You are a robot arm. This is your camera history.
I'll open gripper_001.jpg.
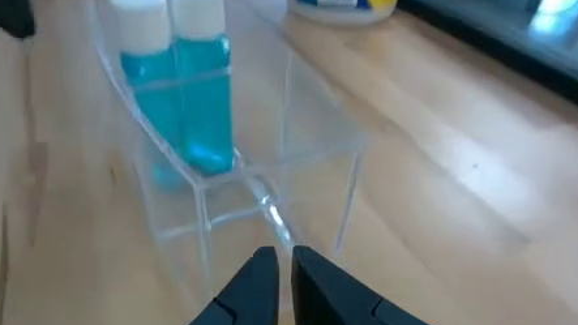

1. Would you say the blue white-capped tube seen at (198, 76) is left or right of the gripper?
left
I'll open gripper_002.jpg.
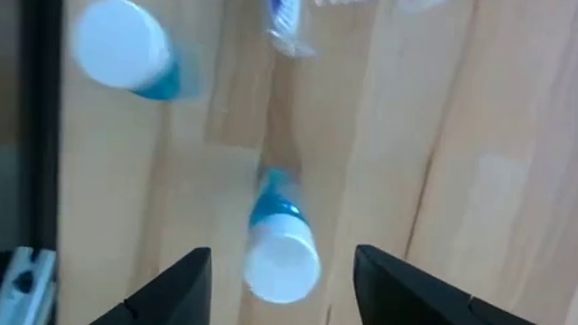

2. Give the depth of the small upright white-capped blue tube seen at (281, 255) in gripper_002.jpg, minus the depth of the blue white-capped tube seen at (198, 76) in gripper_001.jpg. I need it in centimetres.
-6.7
